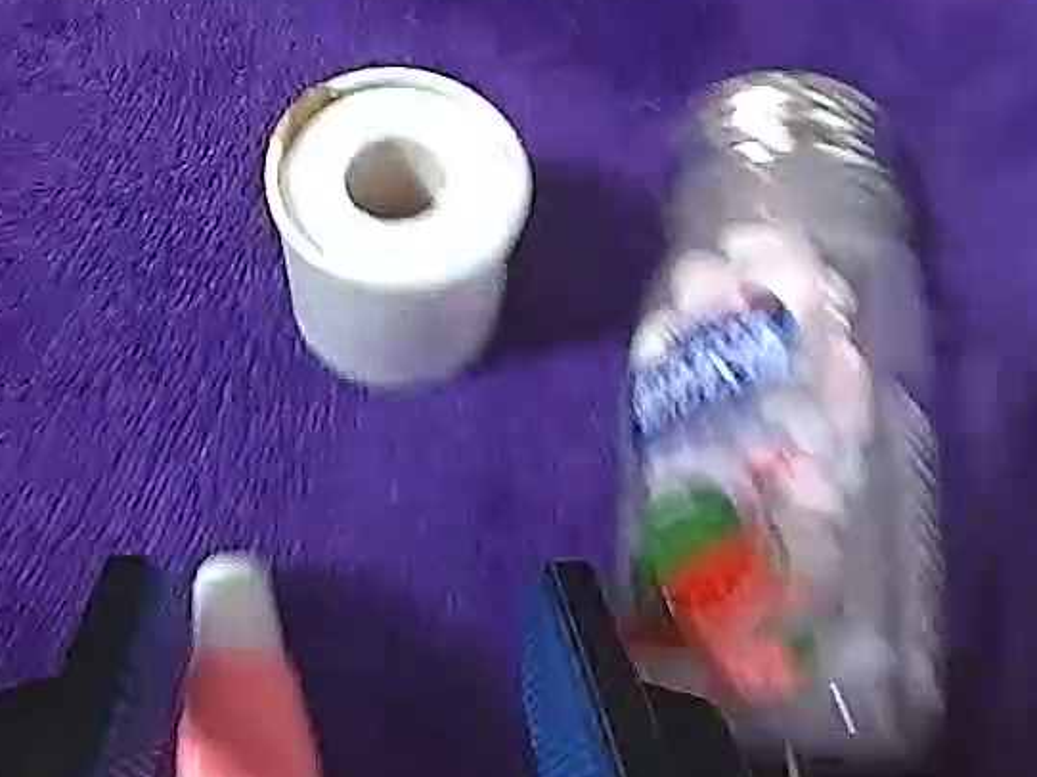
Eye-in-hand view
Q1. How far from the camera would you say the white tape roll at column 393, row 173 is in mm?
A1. 139

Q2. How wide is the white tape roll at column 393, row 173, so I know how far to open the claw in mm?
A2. 28

